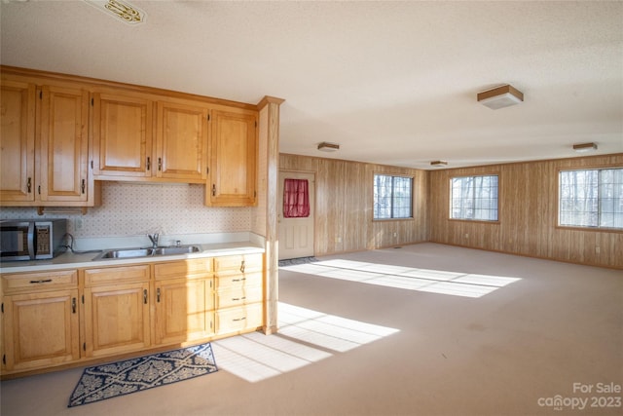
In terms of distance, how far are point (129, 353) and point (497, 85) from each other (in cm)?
402

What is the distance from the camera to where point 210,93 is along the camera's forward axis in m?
2.85

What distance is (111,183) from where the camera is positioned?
2865 mm

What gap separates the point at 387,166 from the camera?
8.48 m

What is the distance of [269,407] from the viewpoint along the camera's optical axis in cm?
192

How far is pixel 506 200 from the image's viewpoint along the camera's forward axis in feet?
24.9

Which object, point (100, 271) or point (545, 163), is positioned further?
point (545, 163)

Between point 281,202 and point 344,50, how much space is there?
472cm

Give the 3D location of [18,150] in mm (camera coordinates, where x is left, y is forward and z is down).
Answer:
(2406, 2334, -472)

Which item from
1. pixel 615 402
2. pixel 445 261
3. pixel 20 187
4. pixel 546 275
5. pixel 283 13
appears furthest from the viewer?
pixel 445 261

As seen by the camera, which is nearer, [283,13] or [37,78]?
[283,13]

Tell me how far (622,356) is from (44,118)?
5.50 m

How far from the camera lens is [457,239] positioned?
28.9 ft

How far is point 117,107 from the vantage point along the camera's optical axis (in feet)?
8.56

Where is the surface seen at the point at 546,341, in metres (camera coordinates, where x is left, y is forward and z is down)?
(-2.36, 2.85, 1.34)

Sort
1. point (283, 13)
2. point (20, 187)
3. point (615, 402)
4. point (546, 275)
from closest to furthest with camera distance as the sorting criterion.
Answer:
point (283, 13) → point (615, 402) → point (20, 187) → point (546, 275)

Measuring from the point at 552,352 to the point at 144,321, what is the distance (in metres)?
3.72

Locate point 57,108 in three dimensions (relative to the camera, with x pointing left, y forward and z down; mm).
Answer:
(2171, 2430, -850)

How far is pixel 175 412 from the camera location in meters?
1.86

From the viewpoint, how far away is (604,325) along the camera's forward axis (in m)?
3.22

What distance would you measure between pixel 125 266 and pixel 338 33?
8.01 ft

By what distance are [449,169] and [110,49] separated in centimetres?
908
